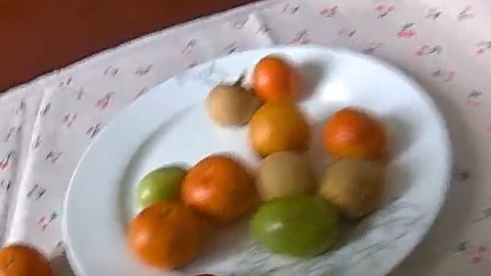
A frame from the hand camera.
Query: In terms of the image's left and right, which way does the white plate at pixel 166,126 go to reach the green fruit at pixel 290,224?
A: left B: right
Result: B
Query: Assuming the green fruit at pixel 290,224 stays put, should the white plate at pixel 166,126 be carried down or up in the picture to reach it?
A: down B: up
Result: A
Query: Is the width of the green fruit at pixel 290,224 small enough for fingers that open to 1.5 cm?
A: No B: Yes
Result: A
Query: Would a robot that picked up the white plate at pixel 166,126 and carried it to the green fruit at pixel 290,224 need to move it farther from the camera or closer to the camera?
A: closer B: farther
Result: A
